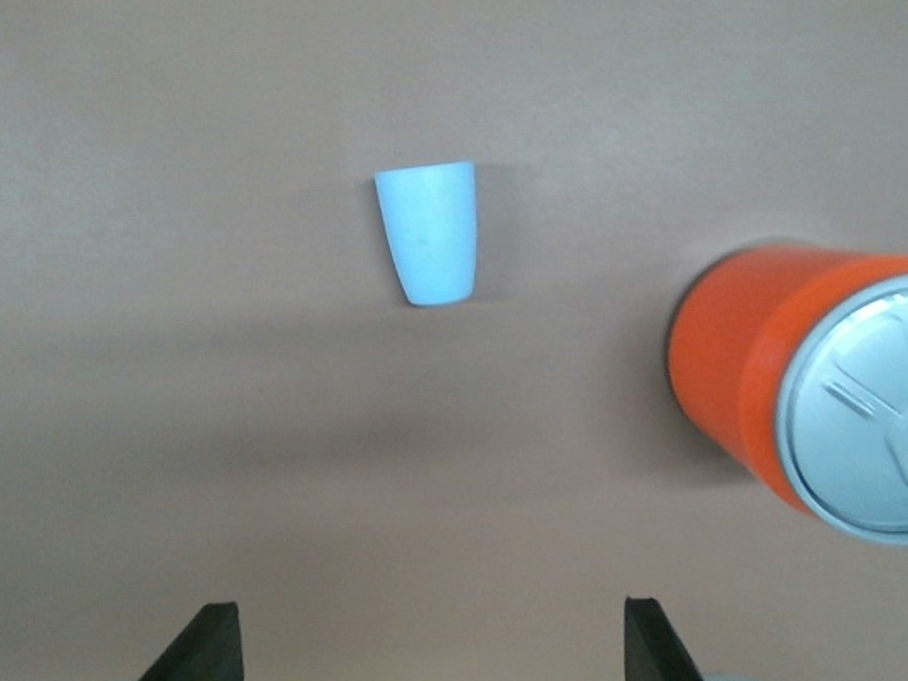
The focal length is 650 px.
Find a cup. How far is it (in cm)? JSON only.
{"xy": [427, 232], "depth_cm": 48.3}
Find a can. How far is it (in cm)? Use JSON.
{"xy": [776, 389], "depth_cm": 38.4}
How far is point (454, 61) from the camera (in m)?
0.52
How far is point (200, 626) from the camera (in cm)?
16.6
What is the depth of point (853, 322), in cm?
36.5
